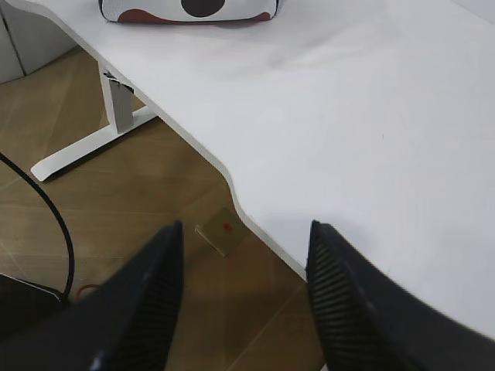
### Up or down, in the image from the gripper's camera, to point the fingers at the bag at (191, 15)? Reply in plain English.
Going by the hand-eye camera, the hand must shift toward the bag up.

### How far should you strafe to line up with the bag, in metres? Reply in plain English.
Measured sideways from the fingers, the position of the bag is 0.060 m to the left.

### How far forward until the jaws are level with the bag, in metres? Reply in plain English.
Looking down the gripper's axis, the fingertips are behind the bag by 0.424 m.

